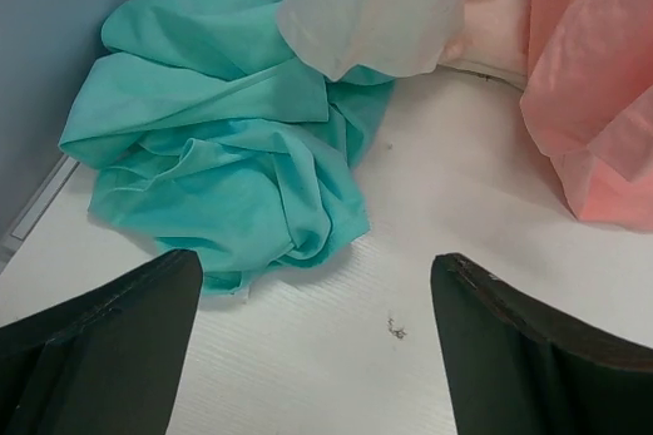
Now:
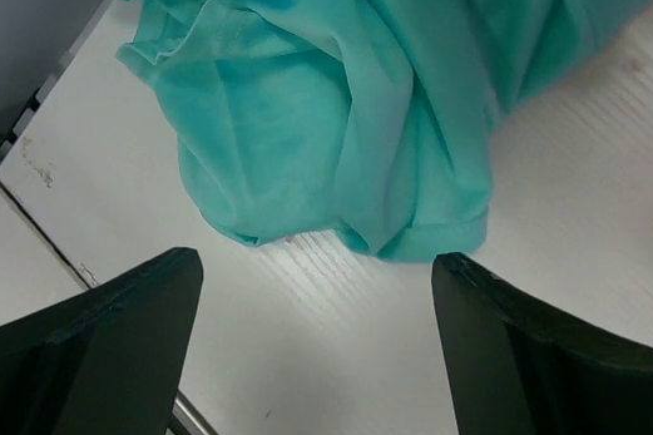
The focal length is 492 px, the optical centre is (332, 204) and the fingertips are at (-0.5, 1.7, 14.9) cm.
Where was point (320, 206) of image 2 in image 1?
[284, 229]
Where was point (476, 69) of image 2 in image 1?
[333, 150]
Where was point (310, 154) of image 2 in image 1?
[267, 208]
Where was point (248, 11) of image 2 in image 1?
[212, 141]
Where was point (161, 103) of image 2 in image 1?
[130, 232]
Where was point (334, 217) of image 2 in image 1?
[294, 233]
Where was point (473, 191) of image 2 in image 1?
[355, 202]
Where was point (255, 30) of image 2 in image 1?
[218, 149]
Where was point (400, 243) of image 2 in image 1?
[330, 241]
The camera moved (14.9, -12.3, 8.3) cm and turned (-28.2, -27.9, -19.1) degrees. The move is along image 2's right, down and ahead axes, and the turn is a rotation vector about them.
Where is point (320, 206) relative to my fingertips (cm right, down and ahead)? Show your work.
Match in image 1: (284, 229)
Lens distortion: small
With the camera's turn undone = (284, 229) rotated by (28.2, 27.9, 19.1) degrees = (584, -12)
Shift in x = 584 - 320 = 264 px
Pixels from centre = 584 - 332 = 252 px
Depth = (focal length * move right - pixels from centre * move ahead) / shift = (492 * 14.9 - 252 * 8.3) / 264 = (7330.8 - 2091.6) / 264 = 5239.2 / 264 = 19.8 cm
Right of the camera = (x - centre x) * depth / focal length = (320 - 332) * 19.8 / 492 = -0.5 cm
Down from the camera = (y - centre y) * depth / focal length = (206 - 204) * 19.8 / 492 = 0.1 cm
From the fingertips = (right, down, depth) - fingertips = (-0.5, 0.1, 19.8) - (-0.5, 1.7, 14.9) = (0.0, -1.6, 4.9) cm
Is that point where the fingertips would close? no
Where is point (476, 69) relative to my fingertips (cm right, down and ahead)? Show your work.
Match in image 1: (333, 150)
Lens distortion: small
With the camera's turn undone = (333, 150) rotated by (28.2, 27.9, 19.1) degrees = (705, -112)
Shift in x = 705 - 476 = 229 px
Pixels from centre = 705 - 332 = 373 px
Depth = (focal length * move right - pixels from centre * move ahead) / shift = (492 * 14.9 - 373 * 8.3) / 229 = (7330.8 - 3095.9) / 229 = 4234.9 / 229 = 18.5 cm
Right of the camera = (x - centre x) * depth / focal length = (476 - 332) * 18.5 / 492 = 5.4 cm
Down from the camera = (y - centre y) * depth / focal length = (69 - 204) * 18.5 / 492 = -5.1 cm
From the fingertips = (right, down, depth) - fingertips = (5.4, -5.1, 18.5) - (-0.5, 1.7, 14.9) = (5.9, -6.8, 3.6) cm
Is that point where the fingertips would close? no
